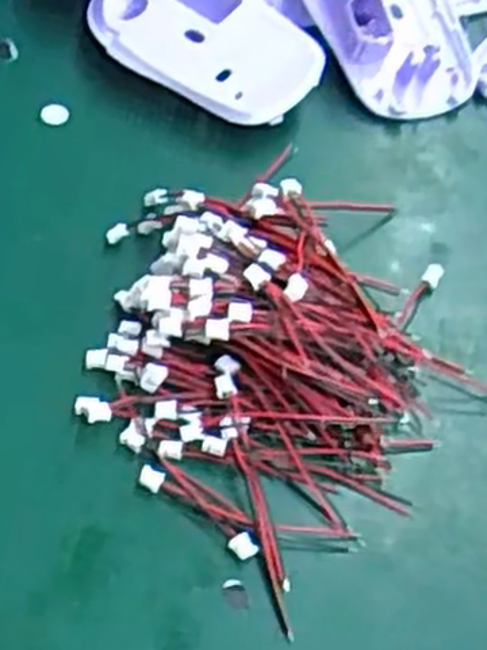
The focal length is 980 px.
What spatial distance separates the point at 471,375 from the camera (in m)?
0.336

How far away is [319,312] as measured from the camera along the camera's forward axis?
0.313 metres

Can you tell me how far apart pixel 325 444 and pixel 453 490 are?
43 millimetres

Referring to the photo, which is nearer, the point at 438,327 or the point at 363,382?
the point at 363,382

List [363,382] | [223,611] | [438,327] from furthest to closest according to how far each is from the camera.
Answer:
[438,327], [363,382], [223,611]

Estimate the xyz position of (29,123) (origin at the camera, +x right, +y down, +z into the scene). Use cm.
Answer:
(-8.2, -7.6, 38.0)

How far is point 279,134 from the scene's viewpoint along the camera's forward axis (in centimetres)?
38.1

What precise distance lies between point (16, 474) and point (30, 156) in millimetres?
135

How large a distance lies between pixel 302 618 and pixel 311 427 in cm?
6.1

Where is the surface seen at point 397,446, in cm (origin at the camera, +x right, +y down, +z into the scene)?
(4.9, 3.9, 31.7)

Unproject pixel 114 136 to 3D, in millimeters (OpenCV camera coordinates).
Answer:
(-50, -71, 381)

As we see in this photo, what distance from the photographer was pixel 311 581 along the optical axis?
0.287 metres

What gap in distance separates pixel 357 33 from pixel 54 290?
0.164 m

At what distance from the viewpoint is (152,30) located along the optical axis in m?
0.396

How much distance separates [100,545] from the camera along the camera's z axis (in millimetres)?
285

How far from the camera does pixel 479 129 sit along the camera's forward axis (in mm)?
408

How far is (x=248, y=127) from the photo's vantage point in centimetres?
38.2

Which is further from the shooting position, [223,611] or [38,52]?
[38,52]

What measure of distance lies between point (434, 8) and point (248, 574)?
0.843ft

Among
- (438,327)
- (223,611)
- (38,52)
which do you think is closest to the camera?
(223,611)

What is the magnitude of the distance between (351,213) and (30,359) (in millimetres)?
129

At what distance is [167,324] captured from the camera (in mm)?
303
